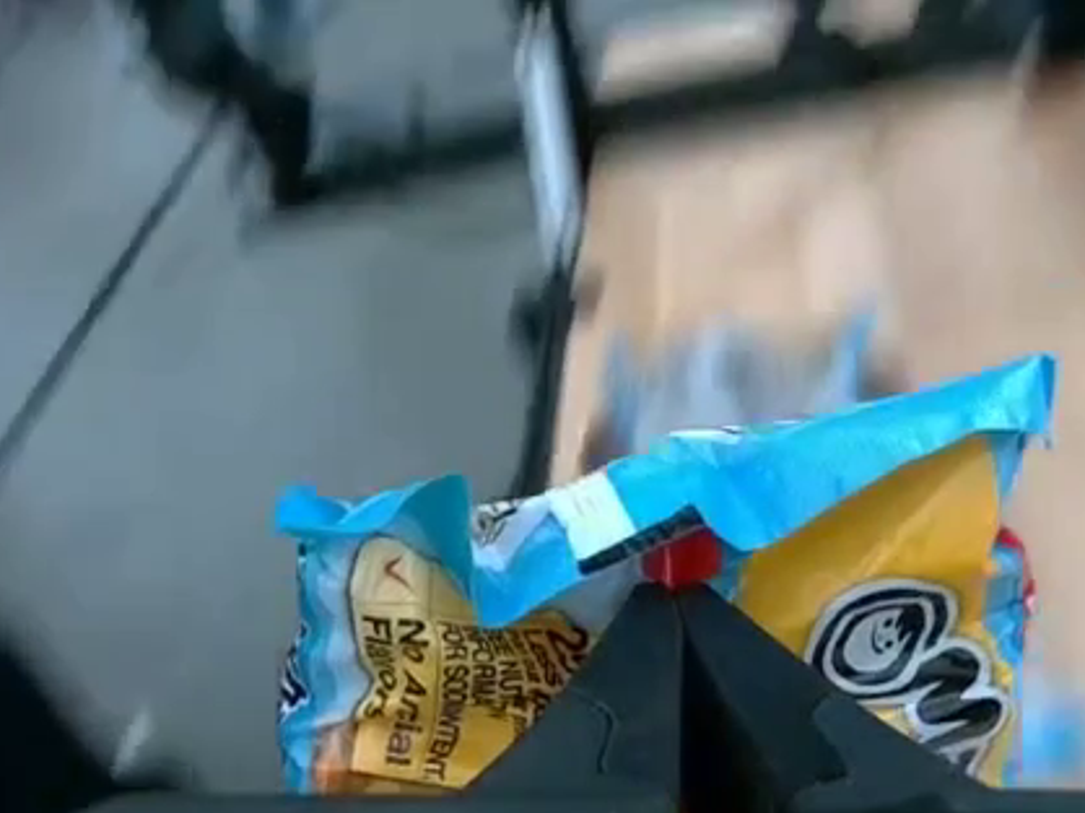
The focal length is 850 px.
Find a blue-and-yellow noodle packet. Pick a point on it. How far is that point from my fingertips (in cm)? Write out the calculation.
Where the fingertips would meet: at (684, 610), depth ≈ 10.9 cm
Blue-and-yellow noodle packet: at (460, 593), depth ≈ 10.5 cm
Forward = object depth - fingertip depth = 10.5 - 10.9 = -0.4 cm
Right of the fingertips ≈ -2.8 cm
Down from the fingertips ≈ -0.3 cm
Total distance = √(forward² + right² + down²) = √((-0.4)² + (-2.8)² + (-0.3)²) = 2.8 cm
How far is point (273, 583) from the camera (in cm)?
146.8
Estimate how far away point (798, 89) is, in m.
0.606
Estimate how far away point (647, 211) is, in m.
0.573
